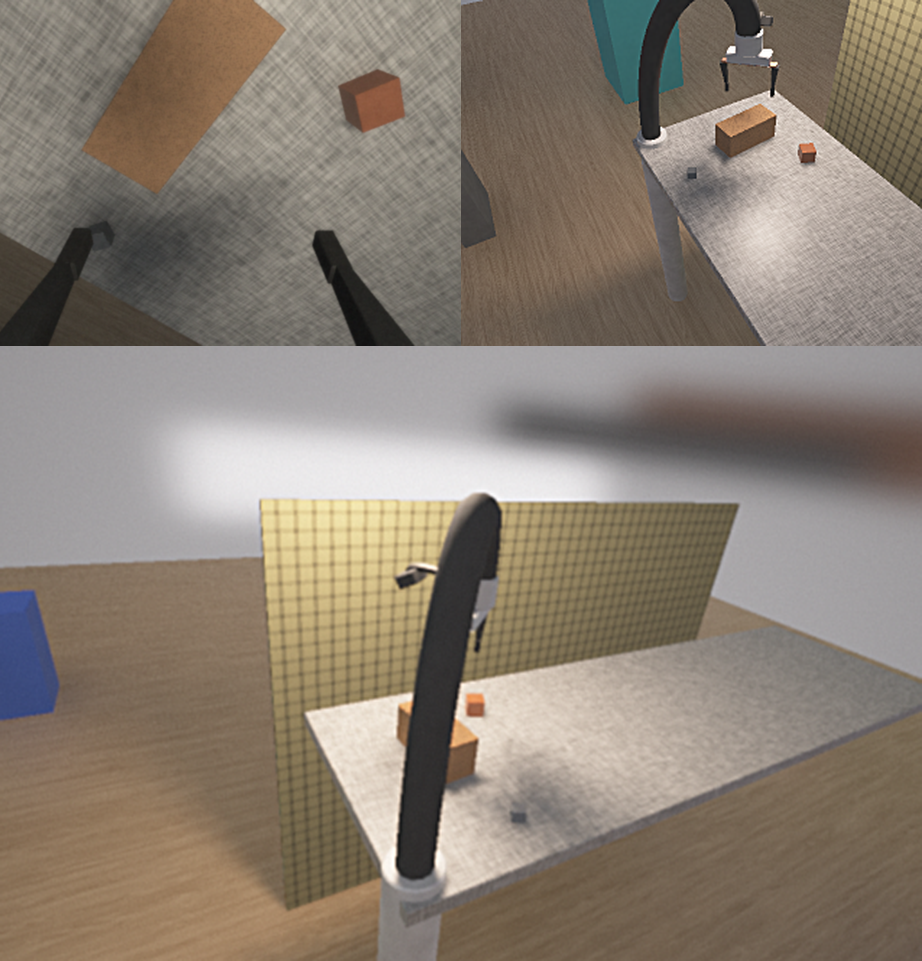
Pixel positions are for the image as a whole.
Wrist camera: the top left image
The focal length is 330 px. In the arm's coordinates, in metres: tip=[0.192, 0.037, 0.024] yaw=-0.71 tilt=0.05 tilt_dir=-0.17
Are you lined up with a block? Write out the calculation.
Block: pixel (372, 100)
Going straight down, the gripper lands at: (196, 143)
Error right in the picture: about 0.156 m
Error up in the picture: about 0.022 m
Picture right, in the arm's axes = (cos(yaw), sin(yaw)) = (cos(-0.71), sin(-0.71)) = (0.758, -0.652)
Picture up, in the arm's axes = (-sin(yaw), cos(yaw)) = (0.652, 0.758)
Move = error right * picture right + error up * picture up = 0.156 * (0.758, -0.652) + 0.022 * (0.652, 0.758) = (0.133, -0.085) m
New position = tip + move = (0.192, 0.037) + (0.133, -0.085) = (0.325, -0.048) m
Length of the move = sqrt(0.133^2 + (-0.085)^2) = 0.158 m
Lined up (within 0.02 m)? 0.158 >= 0.02, so no
